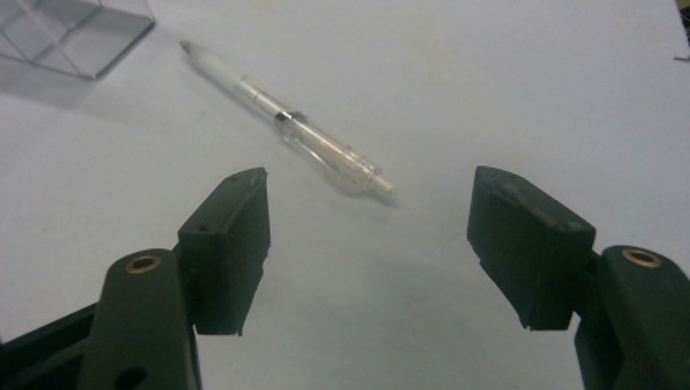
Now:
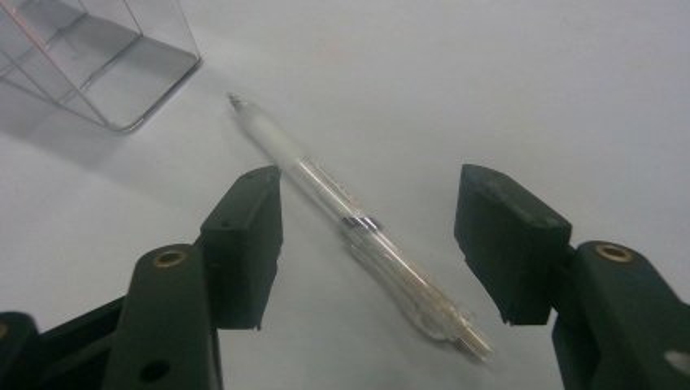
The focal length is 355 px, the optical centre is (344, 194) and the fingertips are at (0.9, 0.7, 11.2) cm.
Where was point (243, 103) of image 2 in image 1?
[192, 45]
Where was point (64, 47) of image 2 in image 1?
[43, 16]
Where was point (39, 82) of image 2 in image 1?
[18, 44]
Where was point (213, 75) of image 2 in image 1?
[166, 31]
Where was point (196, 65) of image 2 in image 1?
[151, 26]
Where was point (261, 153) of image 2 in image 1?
[211, 83]
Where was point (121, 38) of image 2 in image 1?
[83, 9]
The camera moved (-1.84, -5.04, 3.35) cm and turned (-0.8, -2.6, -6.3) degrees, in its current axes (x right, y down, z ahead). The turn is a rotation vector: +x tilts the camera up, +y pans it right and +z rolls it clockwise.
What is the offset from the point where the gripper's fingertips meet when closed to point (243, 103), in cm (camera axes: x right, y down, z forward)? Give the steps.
Match in image 1: (192, 45)
Lens distortion: small
With the camera's turn undone = (192, 45) rotated by (0.8, 2.6, 6.3) degrees = (227, 27)
Disparity in y = 27 - 103 = -76 px
Pixels from centre = 27 - 194 = -167 px
Depth = (focal length * move down - pixels from centre * move ahead) / disparity = (355 * (-5.04) - (-167) * 3.35) / (-76) = (-1789.2 - (-559.45)) / (-76) = -1229.75 / (-76) = 16.2 cm
Right of the camera = (x - centre x) * depth / focal length = (243 - 344) * 16.2 / 355 = -4.6 cm
Down from the camera = (y - centre y) * depth / focal length = (103 - 194) * 16.2 / 355 = -4.2 cm
From the fingertips = (right, down, depth) - fingertips = (-4.6, -4.2, 16.2) - (0.9, 0.7, 11.2) = (-5.5, -4.9, 5.0) cm
Between the fingers? no
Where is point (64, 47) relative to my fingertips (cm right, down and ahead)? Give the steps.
Match in image 1: (43, 16)
Lens distortion: small
With the camera's turn undone = (43, 16) rotated by (0.8, 2.6, 6.3) degrees = (88, -14)
Disparity in y = -14 - 47 = -61 px
Pixels from centre = -14 - 194 = -208 px
Depth = (focal length * move down - pixels from centre * move ahead) / disparity = (355 * (-5.04) - (-208) * 3.35) / (-61) = (-1789.2 - (-696.8)) / (-61) = -1092.4 / (-61) = 17.9 cm
Right of the camera: about -14.3 cm
Down from the camera: about -7.5 cm
From the fingertips = (right, down, depth) - fingertips = (-14.3, -7.5, 17.9) - (0.9, 0.7, 11.2) = (-15.2, -8.2, 6.7) cm
Between the fingers? no
